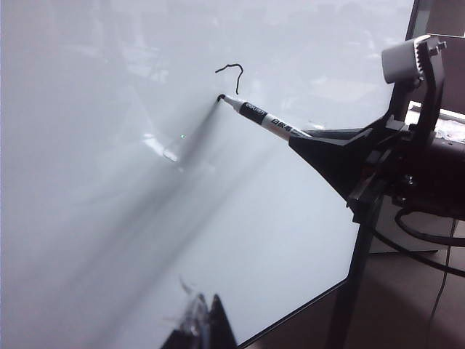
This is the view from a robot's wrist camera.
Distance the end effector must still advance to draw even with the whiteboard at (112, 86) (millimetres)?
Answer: I'd say 206 mm.
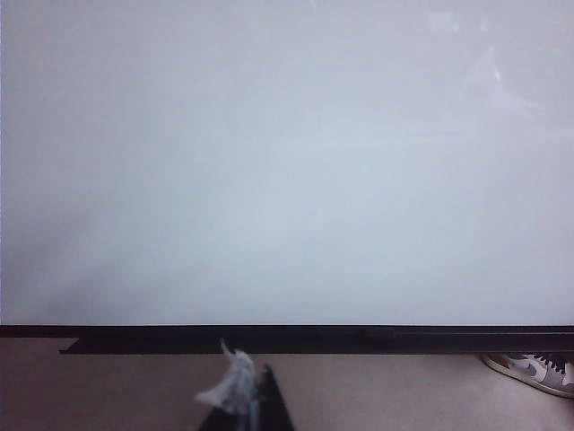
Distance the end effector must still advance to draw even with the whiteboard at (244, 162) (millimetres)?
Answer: I'd say 308 mm.
